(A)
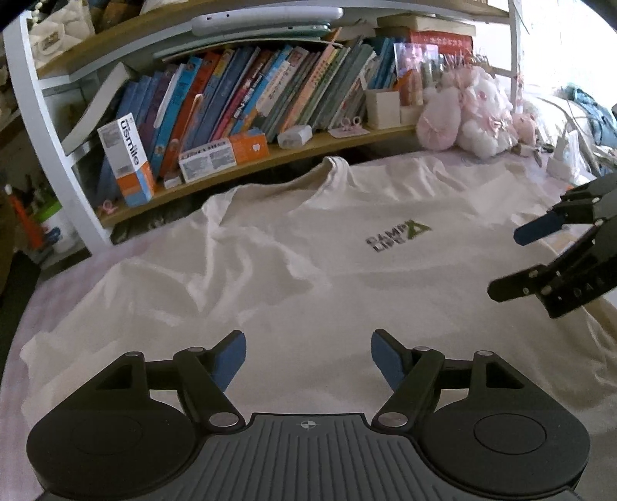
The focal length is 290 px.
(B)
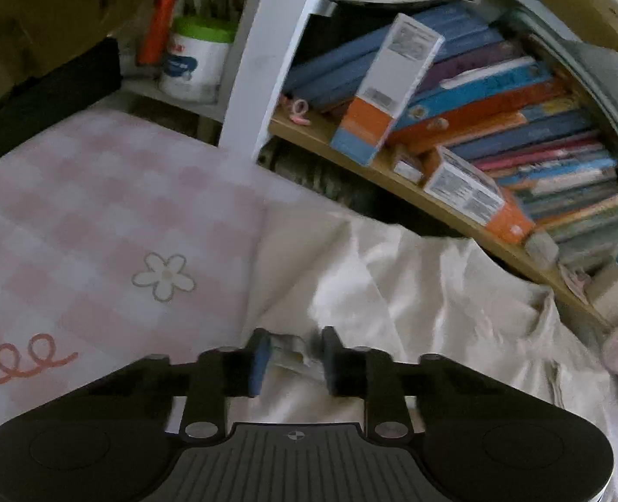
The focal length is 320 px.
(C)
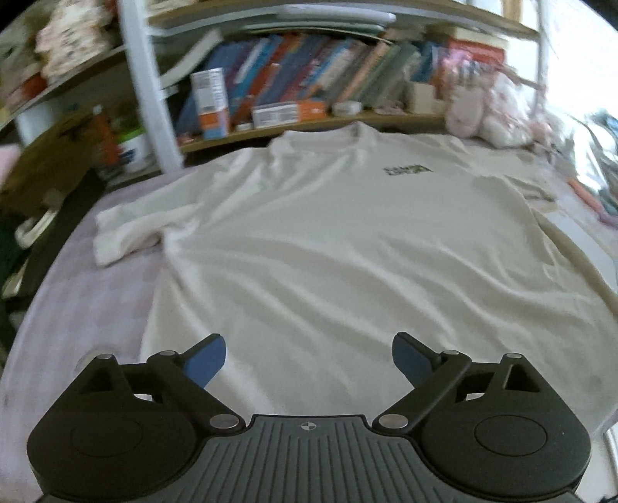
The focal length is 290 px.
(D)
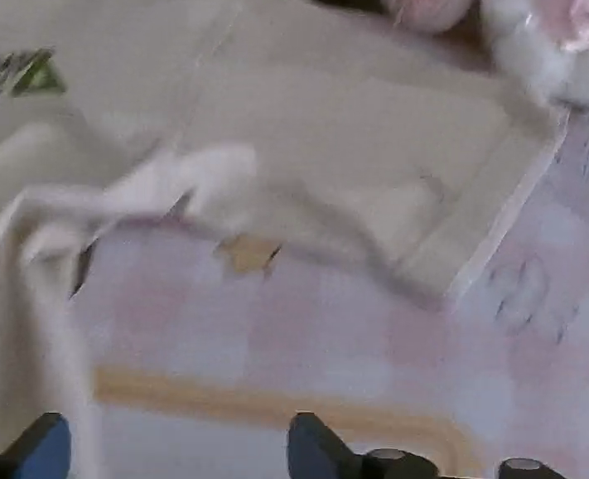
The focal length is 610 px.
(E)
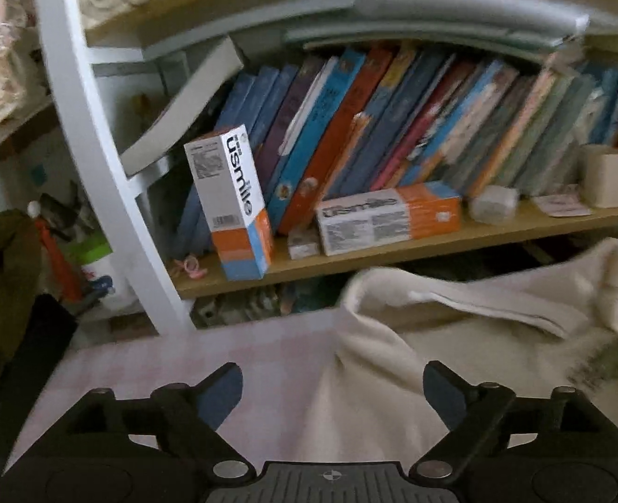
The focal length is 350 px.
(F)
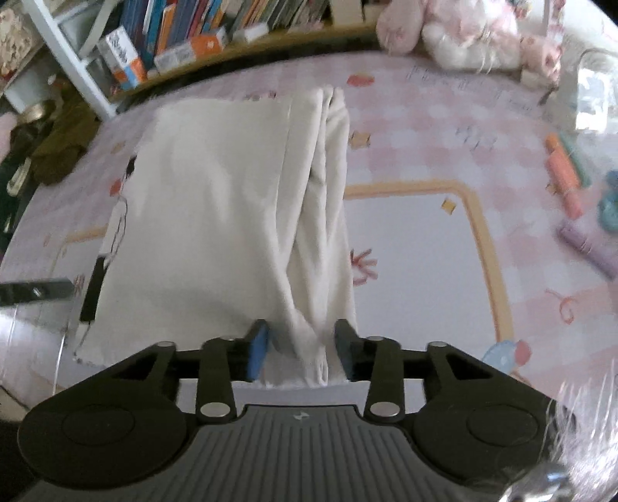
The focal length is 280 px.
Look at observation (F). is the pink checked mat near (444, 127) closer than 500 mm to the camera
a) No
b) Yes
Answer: b)
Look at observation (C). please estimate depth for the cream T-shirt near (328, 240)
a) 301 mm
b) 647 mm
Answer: a)
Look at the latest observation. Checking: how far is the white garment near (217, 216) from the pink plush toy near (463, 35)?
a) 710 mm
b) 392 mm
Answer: b)
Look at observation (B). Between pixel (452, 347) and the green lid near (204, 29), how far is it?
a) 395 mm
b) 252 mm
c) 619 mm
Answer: a)
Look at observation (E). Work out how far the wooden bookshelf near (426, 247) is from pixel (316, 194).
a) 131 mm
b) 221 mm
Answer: a)
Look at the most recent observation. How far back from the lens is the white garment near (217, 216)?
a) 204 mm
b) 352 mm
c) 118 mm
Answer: a)
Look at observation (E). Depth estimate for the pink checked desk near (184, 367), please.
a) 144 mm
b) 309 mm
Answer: b)
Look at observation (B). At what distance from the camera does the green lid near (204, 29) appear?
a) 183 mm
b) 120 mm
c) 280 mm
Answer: c)
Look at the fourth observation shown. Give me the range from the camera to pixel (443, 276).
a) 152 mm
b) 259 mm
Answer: b)
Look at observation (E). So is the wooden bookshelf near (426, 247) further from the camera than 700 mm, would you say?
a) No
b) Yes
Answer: a)
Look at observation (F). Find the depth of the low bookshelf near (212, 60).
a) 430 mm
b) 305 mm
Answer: a)
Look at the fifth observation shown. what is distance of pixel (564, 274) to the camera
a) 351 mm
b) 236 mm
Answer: b)
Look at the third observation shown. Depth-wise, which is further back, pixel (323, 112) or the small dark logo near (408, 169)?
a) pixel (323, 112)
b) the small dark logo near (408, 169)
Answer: a)
